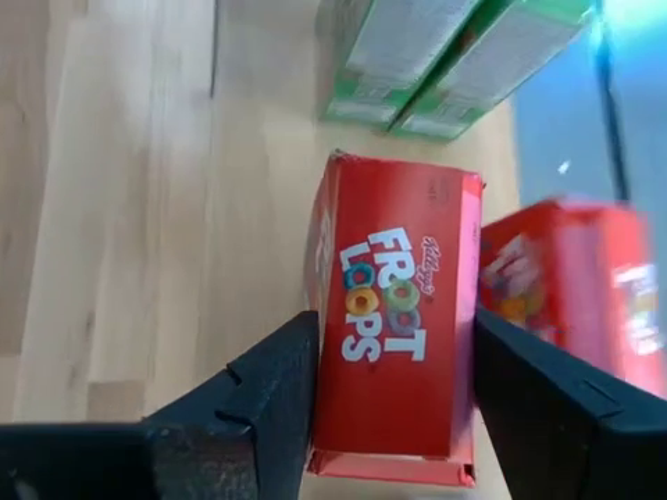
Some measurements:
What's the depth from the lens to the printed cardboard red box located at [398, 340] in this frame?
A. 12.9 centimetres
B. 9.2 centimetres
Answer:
B.
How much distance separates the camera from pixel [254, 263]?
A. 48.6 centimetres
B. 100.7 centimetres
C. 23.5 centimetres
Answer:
C.
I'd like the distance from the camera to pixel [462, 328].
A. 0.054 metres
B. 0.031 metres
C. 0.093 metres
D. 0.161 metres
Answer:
C.
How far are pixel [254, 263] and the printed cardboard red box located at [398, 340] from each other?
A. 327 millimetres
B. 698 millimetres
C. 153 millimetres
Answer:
C.
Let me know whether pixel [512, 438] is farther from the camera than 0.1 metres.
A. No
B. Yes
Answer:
A.
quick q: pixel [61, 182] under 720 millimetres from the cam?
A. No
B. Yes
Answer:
B.
